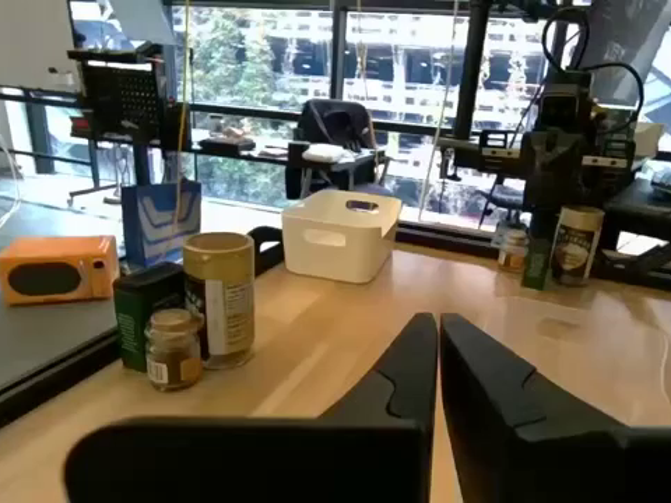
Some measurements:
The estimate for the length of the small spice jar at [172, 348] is 6.4 centimetres.
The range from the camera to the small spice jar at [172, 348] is 35.8 centimetres.
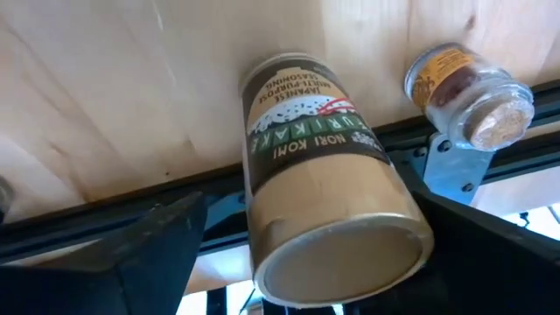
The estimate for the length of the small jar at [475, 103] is 6.7 centimetres.
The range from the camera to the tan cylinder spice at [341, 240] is 8.1 centimetres.
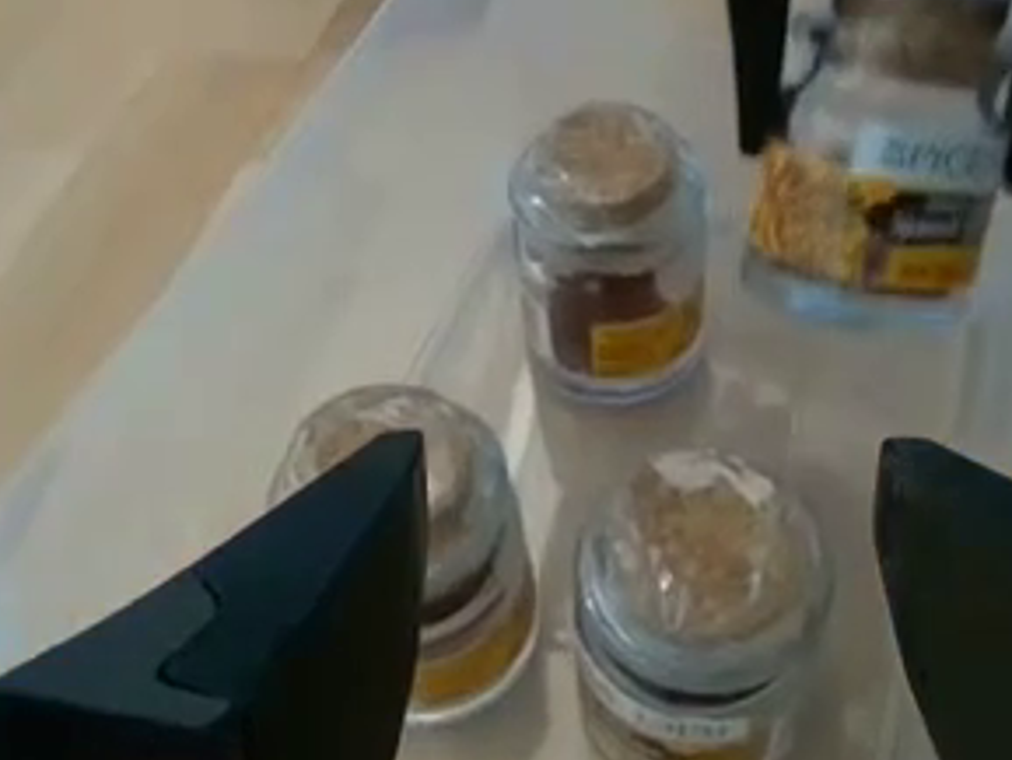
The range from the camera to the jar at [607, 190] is 21.8 centimetres.
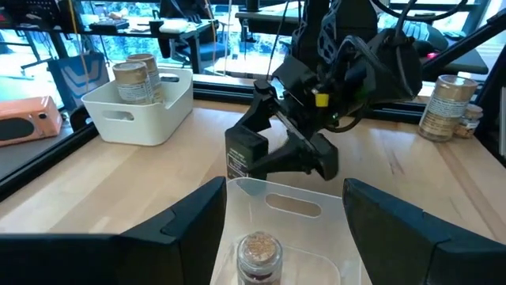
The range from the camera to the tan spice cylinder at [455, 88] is 42.3 centimetres.
